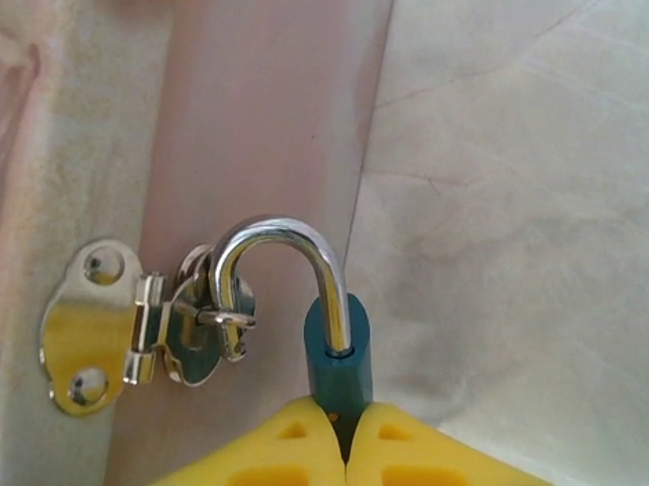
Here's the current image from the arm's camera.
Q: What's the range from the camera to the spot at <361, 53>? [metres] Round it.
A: 0.13 metres
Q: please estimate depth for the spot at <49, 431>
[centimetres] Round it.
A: 7 centimetres
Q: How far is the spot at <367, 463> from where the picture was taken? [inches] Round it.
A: 3 inches
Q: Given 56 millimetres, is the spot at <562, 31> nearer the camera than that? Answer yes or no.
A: no
